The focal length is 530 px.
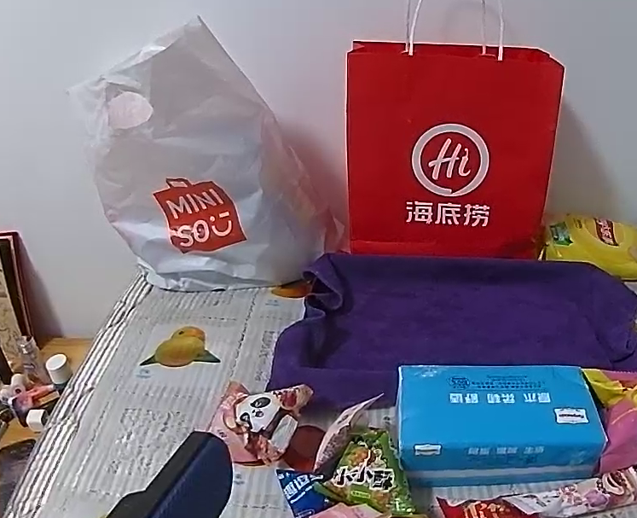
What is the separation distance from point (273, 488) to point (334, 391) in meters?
0.103

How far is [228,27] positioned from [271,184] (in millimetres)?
238

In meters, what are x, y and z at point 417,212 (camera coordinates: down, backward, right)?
(-0.053, -0.596, 0.113)

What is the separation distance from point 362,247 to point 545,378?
300mm

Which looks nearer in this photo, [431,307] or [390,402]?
[390,402]

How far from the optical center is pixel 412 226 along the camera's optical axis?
606 mm

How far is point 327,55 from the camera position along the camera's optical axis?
2.091 feet

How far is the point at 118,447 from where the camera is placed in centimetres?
43.2

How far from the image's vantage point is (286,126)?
68.7 centimetres

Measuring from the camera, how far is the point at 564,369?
1.291 ft

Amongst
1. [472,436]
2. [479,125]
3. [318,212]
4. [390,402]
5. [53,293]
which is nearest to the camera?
[472,436]

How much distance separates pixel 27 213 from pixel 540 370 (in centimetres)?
80.8

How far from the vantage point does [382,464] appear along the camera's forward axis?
0.341 meters

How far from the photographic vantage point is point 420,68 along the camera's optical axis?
0.512m

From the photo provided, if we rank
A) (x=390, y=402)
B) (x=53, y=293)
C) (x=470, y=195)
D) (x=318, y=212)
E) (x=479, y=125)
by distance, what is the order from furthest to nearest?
(x=53, y=293), (x=318, y=212), (x=470, y=195), (x=479, y=125), (x=390, y=402)

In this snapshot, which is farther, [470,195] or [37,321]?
[37,321]

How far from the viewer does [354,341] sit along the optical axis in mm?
536

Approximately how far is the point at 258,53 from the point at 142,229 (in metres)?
0.262

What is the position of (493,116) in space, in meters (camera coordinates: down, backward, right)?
(-0.154, -0.522, 0.180)

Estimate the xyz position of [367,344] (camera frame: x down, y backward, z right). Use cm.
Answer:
(8.7, -53.1, 5.0)

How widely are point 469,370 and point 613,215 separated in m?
0.458

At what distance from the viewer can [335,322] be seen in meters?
0.560

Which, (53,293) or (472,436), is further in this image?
(53,293)
